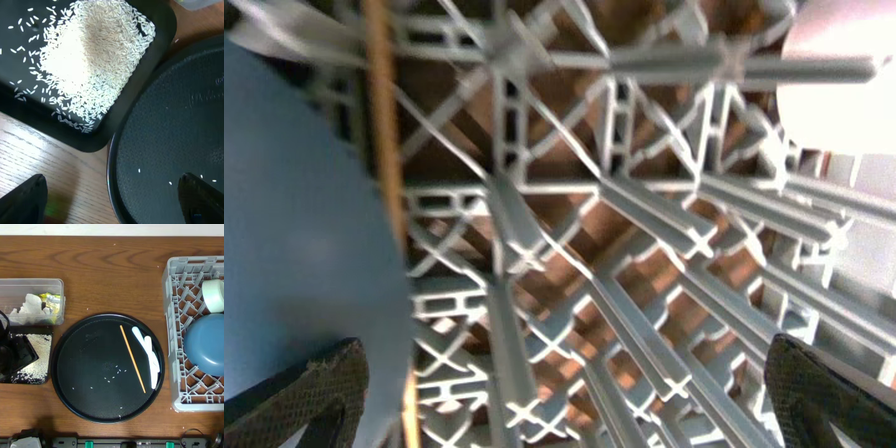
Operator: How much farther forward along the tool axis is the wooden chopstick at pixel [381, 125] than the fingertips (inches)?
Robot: 3.3 inches.
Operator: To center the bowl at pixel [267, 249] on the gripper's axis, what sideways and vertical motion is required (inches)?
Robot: 2.5 inches left / 1.1 inches up.
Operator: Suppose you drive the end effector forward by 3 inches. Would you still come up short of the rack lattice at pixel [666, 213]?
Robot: No.
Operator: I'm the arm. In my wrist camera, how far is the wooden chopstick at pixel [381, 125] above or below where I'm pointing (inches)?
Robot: 1.6 inches up.
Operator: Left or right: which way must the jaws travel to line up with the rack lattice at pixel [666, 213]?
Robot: Right.
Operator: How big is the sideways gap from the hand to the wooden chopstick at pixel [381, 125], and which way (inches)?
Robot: 2.8 inches left.
